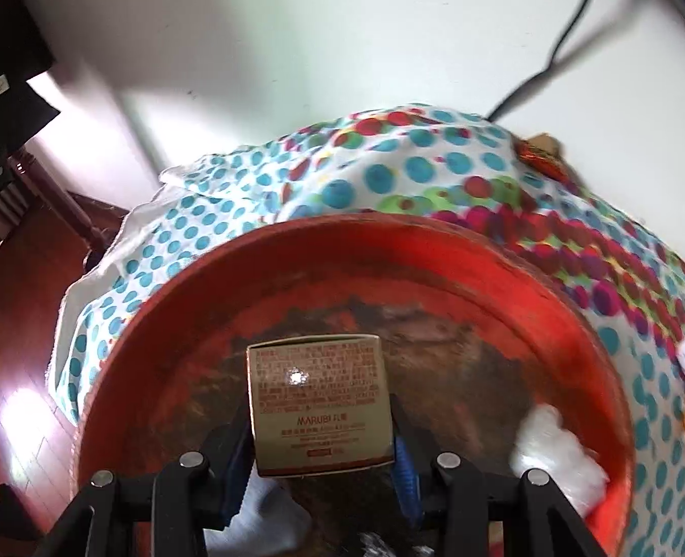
Which is the more faraway one, the point at (189, 370) or the point at (391, 422)? Use a full sentence.
Answer:
Of the two, the point at (189, 370) and the point at (391, 422), the farther is the point at (189, 370).
Of the point at (516, 120) and the point at (493, 471), which sits deeper in the scene? Use a full sentence.
Answer:
Of the two, the point at (516, 120) and the point at (493, 471), the farther is the point at (516, 120).
How far is the point at (107, 235) from me, looking through this camera in m? A rough figure will do. Use a full sentence.
Answer:
From where the picture was taken, the point at (107, 235) is about 0.79 metres away.
Judge whether the point at (172, 477) lies more than 0.1 metres away from the camera. True or false?
Answer:
False.
Find the depth of the point at (386, 298). I need it in m. A rough figure will do. Use a full sentence.
Answer:
The camera sees the point at (386, 298) at a depth of 0.19 metres.
Quick check: how far is the point at (172, 477) from the point at (386, 298) in m? A rough figure will do. Use a full sentence.
Answer:
The point at (386, 298) lies at a distance from the point at (172, 477) of about 0.16 metres.
what is distance between the point at (107, 235) and the point at (189, 370)
I need it in m. A rough figure will do. Use a full sentence.
Answer:
The 3D distance between the point at (107, 235) and the point at (189, 370) comes to 0.92 metres.
